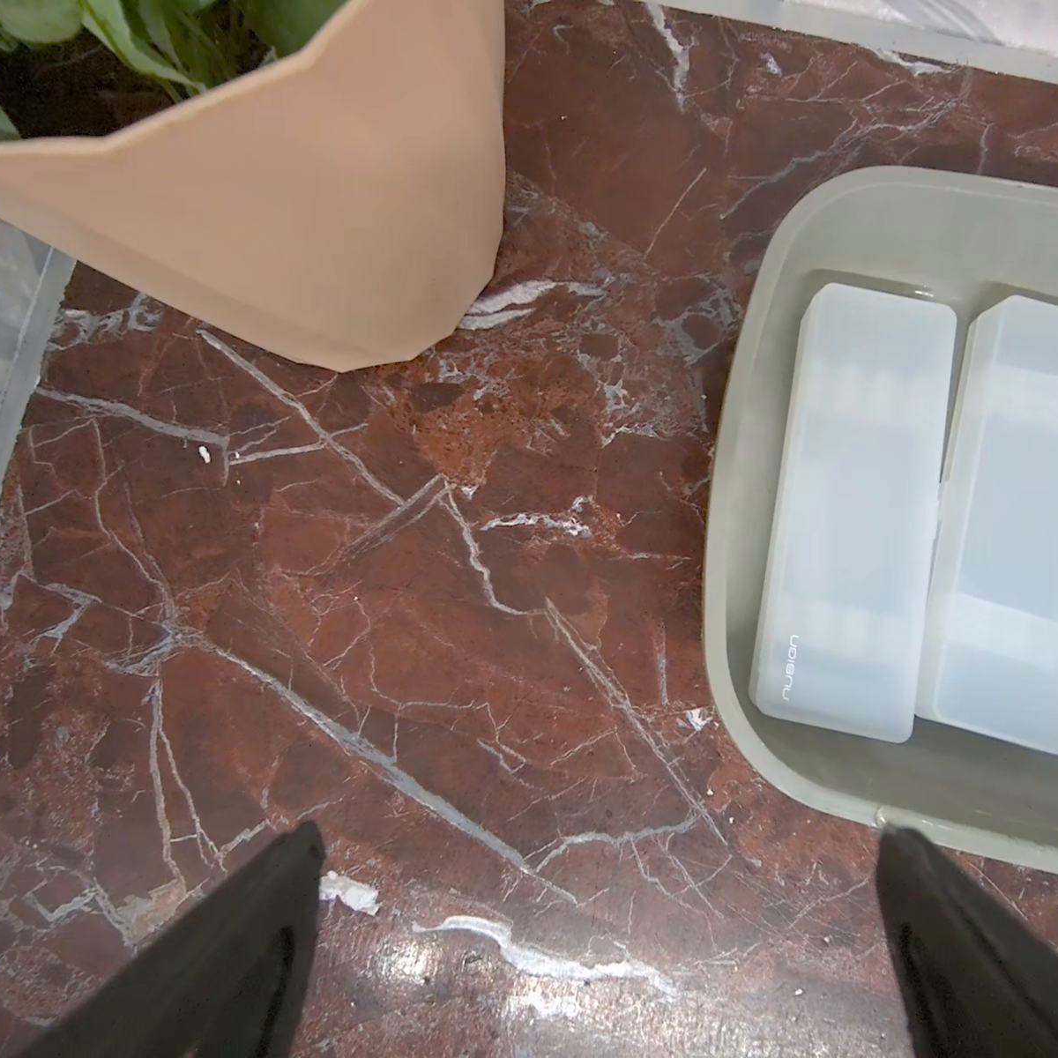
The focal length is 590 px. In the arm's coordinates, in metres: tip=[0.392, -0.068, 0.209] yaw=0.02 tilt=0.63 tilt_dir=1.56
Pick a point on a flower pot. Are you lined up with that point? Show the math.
Flower pot: at (264, 204)
Where the gripper would land if lowered straight down: (587, 704)
Gap right in the picture ≈ -0.087 m
Gap up in the picture ≈ 0.140 m
Picture right, in the arm's axes = (cos(yaw), sin(yaw)) = (cos(0.02), sin(0.02)) = (1.000, 0.020)
Picture up, in the arm's axes = (-sin(yaw), cos(yaw)) = (-0.020, 1.000)
Move = gap right * picture right + gap up * picture up = -0.087 * (1.000, 0.020) + 0.140 * (-0.020, 1.000) = (-0.090, 0.138) m
Target = tip + move = (0.392, -0.068) + (-0.090, 0.138) = (0.302, 0.070) m
Length of the move = sqrt((-0.090)^2 + 0.138^2) = 0.165 m
Lined up (within 0.02 m)? 0.165 >= 0.02, so no
